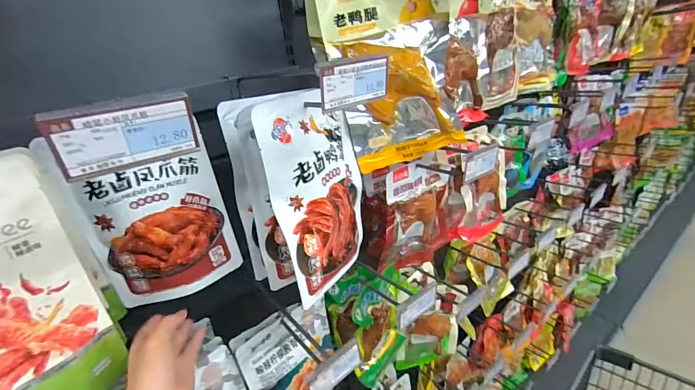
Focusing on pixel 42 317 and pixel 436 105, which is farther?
pixel 436 105

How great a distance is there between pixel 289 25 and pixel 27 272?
0.501 metres

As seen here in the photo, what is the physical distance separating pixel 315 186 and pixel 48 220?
256 millimetres

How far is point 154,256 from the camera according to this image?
16.70 inches

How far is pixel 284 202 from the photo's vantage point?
0.377 metres

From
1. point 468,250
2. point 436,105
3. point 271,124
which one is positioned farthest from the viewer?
point 468,250

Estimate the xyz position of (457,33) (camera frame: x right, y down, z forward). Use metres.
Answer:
(0.182, -0.267, 0.556)

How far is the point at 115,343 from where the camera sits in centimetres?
36.3

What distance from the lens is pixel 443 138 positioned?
19.14 inches

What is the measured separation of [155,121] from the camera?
0.220m

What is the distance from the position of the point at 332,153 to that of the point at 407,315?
9.82 inches

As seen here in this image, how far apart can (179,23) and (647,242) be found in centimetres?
259.8

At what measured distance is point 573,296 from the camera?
137.8 cm

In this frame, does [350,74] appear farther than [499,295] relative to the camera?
No

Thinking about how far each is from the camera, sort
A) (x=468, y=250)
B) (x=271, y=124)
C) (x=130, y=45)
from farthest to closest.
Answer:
1. (x=468, y=250)
2. (x=130, y=45)
3. (x=271, y=124)

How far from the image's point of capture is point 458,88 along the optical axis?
1.918 feet

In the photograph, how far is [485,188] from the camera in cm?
71.9

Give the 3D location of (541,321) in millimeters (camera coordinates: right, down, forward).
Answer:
(616, 402, 1070)

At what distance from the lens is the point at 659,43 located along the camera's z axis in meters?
1.353

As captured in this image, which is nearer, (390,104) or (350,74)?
(350,74)

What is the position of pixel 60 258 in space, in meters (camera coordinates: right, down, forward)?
(-0.275, 0.061, 0.322)

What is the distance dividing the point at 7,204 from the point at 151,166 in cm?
13.3

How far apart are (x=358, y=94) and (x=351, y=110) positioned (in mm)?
156
